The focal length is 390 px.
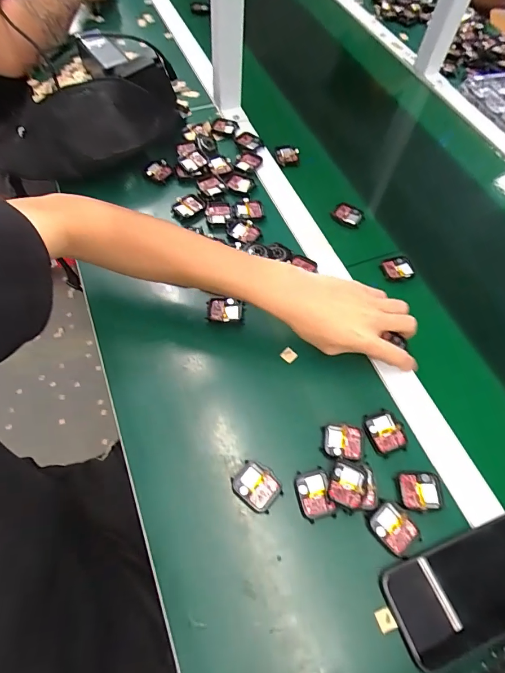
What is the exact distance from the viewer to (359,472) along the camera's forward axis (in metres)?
0.391

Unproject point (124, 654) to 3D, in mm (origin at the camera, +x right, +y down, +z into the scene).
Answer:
(-154, 382, 463)

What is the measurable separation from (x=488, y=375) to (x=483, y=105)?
55.6 centimetres

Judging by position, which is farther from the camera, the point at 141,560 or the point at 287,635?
the point at 141,560

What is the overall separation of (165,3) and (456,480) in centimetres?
132.4

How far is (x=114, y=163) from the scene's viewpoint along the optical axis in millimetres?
564

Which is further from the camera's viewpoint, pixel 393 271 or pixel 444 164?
pixel 444 164

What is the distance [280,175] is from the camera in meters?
0.638

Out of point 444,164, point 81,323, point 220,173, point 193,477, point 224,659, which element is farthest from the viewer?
point 81,323

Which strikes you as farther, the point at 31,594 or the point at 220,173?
the point at 220,173

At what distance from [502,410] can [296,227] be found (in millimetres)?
403

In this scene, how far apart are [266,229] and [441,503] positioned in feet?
1.317

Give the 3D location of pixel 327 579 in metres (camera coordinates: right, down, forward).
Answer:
(0.069, 0.225, 0.356)

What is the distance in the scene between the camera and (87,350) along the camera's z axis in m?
1.275

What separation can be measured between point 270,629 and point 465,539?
19.8 cm

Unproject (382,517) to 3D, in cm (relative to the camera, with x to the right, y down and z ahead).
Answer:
(12.6, 17.6, 37.5)

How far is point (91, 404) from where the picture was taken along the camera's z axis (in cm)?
117.5

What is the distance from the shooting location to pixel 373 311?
0.414 metres

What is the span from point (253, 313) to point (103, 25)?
0.821 metres

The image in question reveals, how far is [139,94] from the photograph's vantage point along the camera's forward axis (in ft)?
1.960

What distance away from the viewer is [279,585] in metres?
0.352

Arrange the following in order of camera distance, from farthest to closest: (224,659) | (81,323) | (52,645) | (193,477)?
(81,323)
(52,645)
(193,477)
(224,659)

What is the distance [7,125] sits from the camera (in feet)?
2.753
